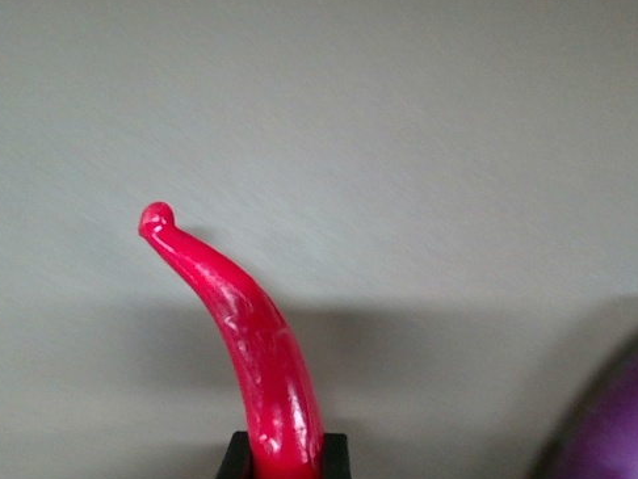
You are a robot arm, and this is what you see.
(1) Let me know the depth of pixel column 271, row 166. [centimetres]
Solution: I'd say 19.0 cm.
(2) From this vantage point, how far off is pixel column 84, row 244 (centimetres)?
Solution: Approximately 18.4 cm.
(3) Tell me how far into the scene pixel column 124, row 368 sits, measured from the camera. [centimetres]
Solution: Looks like 18.1 cm.
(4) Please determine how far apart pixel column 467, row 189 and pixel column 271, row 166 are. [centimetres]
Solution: I'd say 7.5 cm.
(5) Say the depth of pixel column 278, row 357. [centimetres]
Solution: Depth: 13.3 cm.
